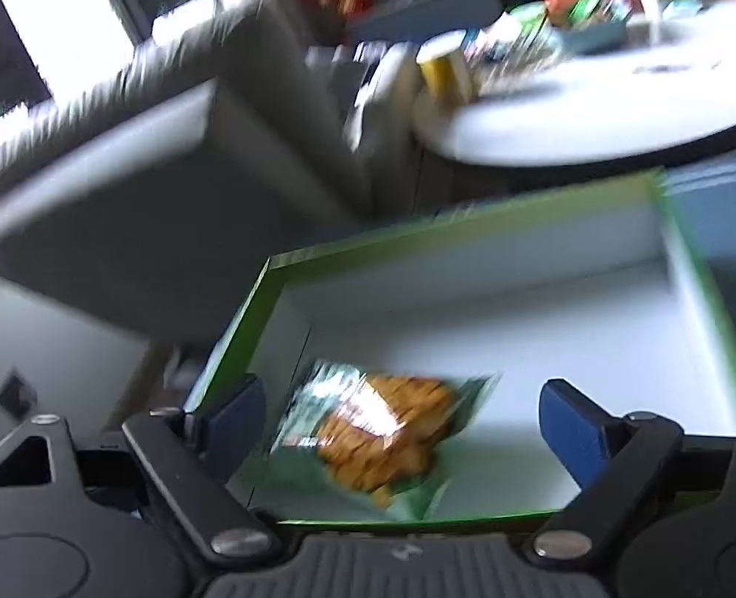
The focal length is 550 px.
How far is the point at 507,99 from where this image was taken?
84.9cm

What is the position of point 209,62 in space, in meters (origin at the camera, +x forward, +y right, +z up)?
(0.543, -0.177, 0.254)

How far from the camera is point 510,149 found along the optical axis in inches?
28.42

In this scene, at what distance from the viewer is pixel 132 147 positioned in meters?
0.53

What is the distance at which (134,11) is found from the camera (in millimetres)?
1594

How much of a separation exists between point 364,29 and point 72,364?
1.79m

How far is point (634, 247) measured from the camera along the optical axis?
0.32 m

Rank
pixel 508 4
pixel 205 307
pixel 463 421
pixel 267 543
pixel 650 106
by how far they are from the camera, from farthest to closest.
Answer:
pixel 508 4
pixel 205 307
pixel 650 106
pixel 463 421
pixel 267 543

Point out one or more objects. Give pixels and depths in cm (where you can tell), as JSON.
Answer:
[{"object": "bag", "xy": [382, 420], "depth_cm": 26.6}, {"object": "box", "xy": [699, 273]}]

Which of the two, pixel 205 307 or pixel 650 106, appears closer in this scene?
pixel 650 106

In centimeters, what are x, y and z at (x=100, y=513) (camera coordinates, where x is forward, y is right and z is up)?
(6.0, -3.4, -2.8)

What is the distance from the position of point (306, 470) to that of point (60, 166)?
0.55 metres

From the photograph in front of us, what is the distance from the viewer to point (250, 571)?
5.7 cm

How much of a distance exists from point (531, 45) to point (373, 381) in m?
0.89

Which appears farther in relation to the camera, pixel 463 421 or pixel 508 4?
pixel 508 4

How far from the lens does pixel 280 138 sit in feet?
2.05

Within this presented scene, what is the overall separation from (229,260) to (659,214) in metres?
0.54

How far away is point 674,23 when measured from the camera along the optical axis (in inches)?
33.07
